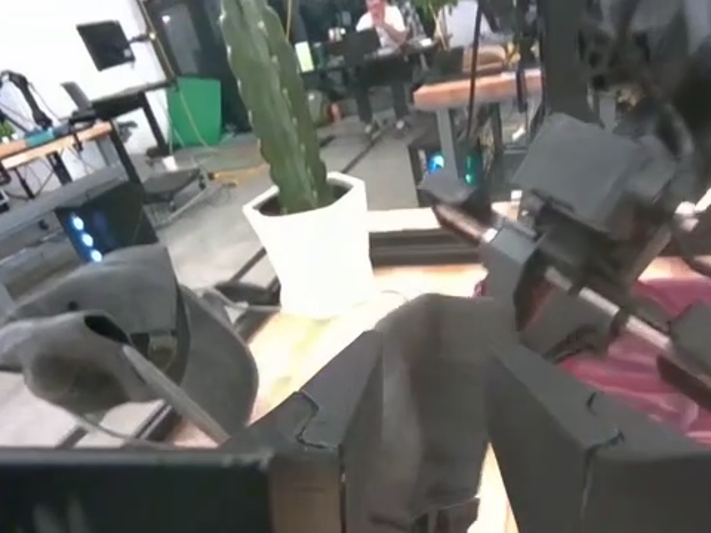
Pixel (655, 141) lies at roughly 0.19m from the camera.
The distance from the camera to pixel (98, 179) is 3.49m.
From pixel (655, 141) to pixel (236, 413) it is 0.39m.
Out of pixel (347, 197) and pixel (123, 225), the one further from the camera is pixel (123, 225).
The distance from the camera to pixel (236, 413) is 0.44m.
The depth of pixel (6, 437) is 2.01m.
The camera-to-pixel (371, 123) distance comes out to 4.43m.
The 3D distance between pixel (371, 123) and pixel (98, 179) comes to 2.27m.
